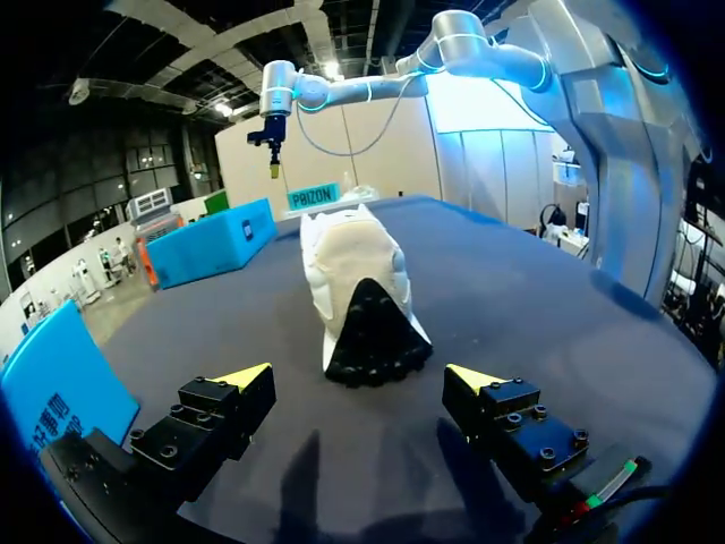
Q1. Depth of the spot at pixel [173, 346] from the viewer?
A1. Around 26.0cm

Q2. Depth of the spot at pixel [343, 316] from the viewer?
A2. Around 16.2cm

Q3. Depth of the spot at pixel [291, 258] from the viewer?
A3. Around 51.1cm

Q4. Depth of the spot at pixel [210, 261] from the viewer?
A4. Around 50.6cm

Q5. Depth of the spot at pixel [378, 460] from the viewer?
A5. Around 11.6cm

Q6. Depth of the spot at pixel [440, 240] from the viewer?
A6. Around 45.0cm

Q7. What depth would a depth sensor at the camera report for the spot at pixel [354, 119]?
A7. Around 197.3cm

